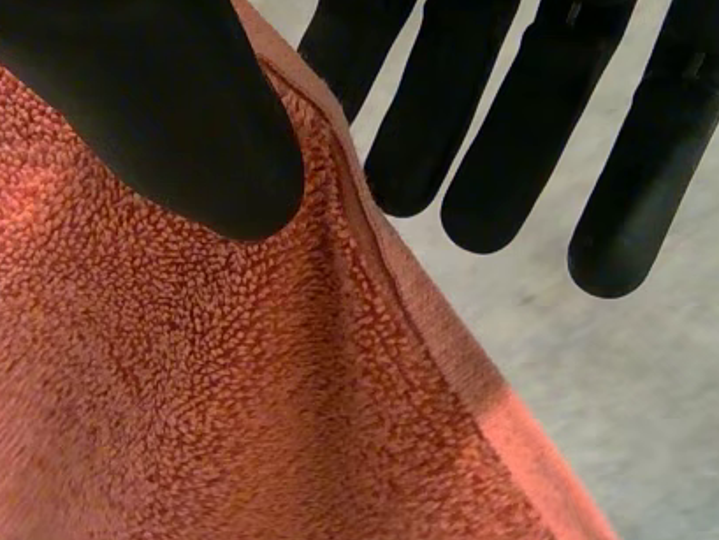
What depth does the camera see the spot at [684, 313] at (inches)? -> Approximately 23.7 in.
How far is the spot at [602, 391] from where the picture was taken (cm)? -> Roughly 66.6 cm.
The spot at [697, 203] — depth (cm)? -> I'd say 56.5 cm.
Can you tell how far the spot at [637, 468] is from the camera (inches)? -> About 26.6 in.
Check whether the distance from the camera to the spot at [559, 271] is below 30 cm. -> Nope
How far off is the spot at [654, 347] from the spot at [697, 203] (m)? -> The distance is about 0.141 m.
